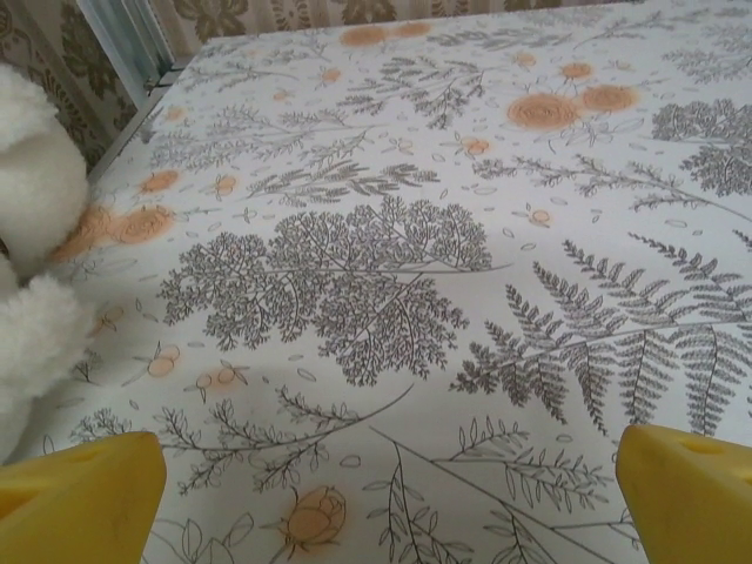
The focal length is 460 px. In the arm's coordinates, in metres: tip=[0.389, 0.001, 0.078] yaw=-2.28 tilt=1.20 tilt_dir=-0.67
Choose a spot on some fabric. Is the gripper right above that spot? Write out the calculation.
Fabric: pixel (397, 263)
Going straight down, the gripper lands at: (410, 532)
Error right in the image ~ 0.000 m
Error up in the image ~ 0.111 m
Image right, in the arm's axes = (cos(yaw), sin(yaw)) = (cos(-2.28), sin(-2.28)) = (-0.651, -0.759)
Image up, in the arm's axes = (-sin(yaw), cos(yaw)) = (0.759, -0.651)
Move = error right * image right + error up * image up = 0.000 * (-0.651, -0.759) + 0.111 * (0.759, -0.651) = (0.084, -0.072) m
New position = tip + move = (0.389, 0.001) + (0.084, -0.072) = (0.473, -0.071) m
Length of the move = sqrt(0.084**2 + (-0.072)**2) = 0.111 m
Lined up (within 0.02 m)? 0.111 >= 0.02, so no
